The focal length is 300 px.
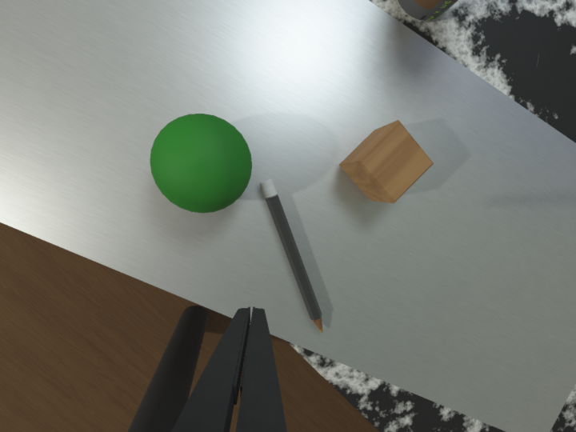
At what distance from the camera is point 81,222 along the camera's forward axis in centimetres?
22.8

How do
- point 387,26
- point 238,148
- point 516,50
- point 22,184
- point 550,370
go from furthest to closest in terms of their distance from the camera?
1. point 550,370
2. point 516,50
3. point 387,26
4. point 22,184
5. point 238,148

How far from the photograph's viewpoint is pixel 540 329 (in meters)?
0.305

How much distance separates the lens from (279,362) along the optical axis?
1.090 m

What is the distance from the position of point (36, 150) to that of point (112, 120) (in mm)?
57

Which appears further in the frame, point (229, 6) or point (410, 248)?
point (410, 248)

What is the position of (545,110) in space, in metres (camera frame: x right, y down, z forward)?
(0.242, -0.099, 0.282)

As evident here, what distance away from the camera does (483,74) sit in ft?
0.880

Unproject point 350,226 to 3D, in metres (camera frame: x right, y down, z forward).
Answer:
(0.055, 0.009, 0.262)

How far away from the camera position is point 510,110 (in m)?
0.276

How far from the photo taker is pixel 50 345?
96.2 centimetres

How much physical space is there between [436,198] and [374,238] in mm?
69

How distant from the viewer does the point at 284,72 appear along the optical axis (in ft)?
0.790

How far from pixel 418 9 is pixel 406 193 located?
147 millimetres

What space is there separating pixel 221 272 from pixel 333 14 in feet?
0.752

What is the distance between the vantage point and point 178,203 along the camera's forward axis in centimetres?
19.1

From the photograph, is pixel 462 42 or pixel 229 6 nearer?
pixel 229 6

